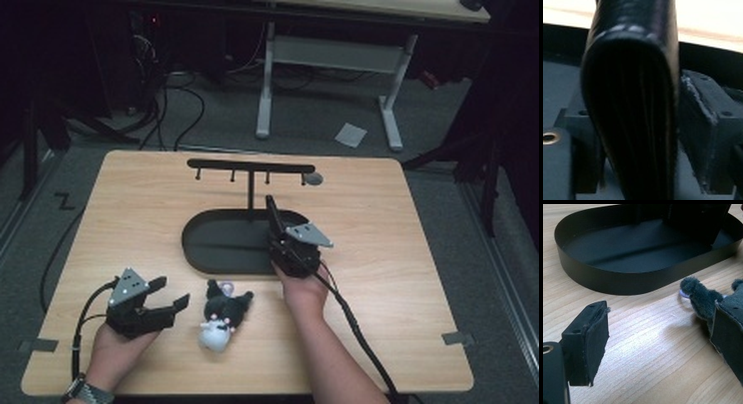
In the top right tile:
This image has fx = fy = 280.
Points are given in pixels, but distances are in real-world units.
The distance separating the spot at <741, 3> and the spot at <686, 165> is roughly 0.209 meters.
The distance separating the spot at <737, 159> and the spot at <544, 140> is roughly 0.050 meters.
The distance separating the spot at <574, 127> and the spot at <694, 94> is roughly 0.039 meters.
The camera sees the spot at <741, 3> at a depth of 0.294 meters.
Relative to the camera, the spot at <686, 165> sits at a depth of 0.155 meters.
The distance from the camera to the spot at <574, 127> is 0.076 meters.
